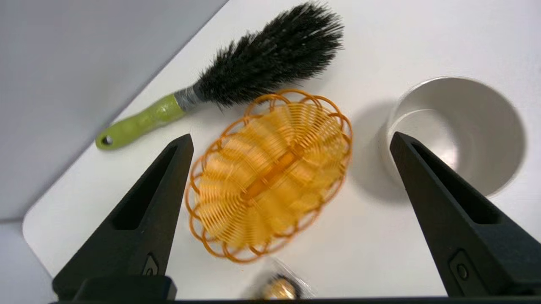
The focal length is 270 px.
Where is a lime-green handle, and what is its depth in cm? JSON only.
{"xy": [164, 112], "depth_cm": 31.9}
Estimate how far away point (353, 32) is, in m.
0.328
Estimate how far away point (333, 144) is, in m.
0.272
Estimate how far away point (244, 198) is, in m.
0.287
